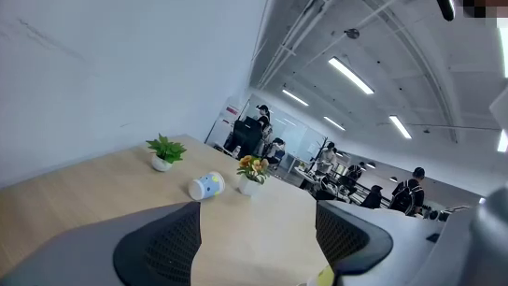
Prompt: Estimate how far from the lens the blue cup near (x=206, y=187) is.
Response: about 34 centimeters

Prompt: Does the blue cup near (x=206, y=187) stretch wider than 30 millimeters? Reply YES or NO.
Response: YES

